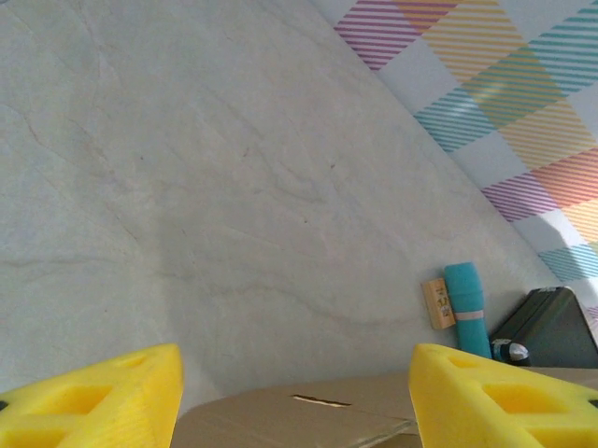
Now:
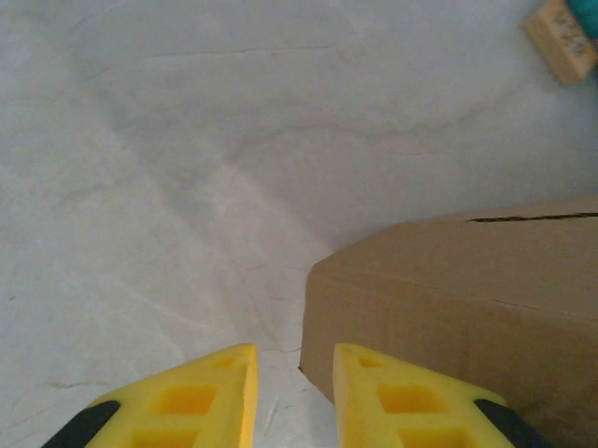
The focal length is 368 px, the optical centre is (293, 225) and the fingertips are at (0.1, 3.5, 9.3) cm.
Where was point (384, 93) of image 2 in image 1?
[330, 291]
